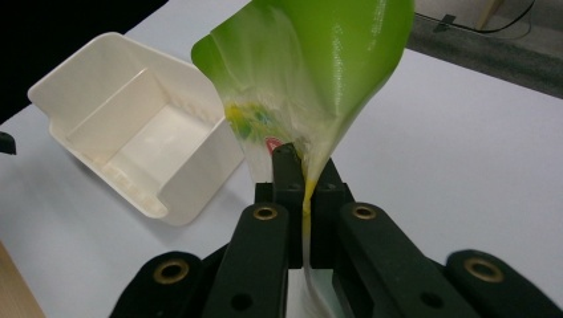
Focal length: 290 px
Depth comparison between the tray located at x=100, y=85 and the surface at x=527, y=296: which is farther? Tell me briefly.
The tray located at x=100, y=85 is more distant.

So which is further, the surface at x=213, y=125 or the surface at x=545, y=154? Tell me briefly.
The surface at x=213, y=125 is the farther one.

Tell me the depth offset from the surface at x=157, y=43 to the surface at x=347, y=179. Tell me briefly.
Approximately -19.0 cm.

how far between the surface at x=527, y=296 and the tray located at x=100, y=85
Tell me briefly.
Somewhere around 44.4 cm.

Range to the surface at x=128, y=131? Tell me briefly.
The camera is 37.4 cm from the surface at x=128, y=131.

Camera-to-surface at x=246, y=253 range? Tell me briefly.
It's 6.0 cm away.

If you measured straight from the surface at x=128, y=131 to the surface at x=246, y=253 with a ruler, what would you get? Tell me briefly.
Estimated: 37.2 cm.

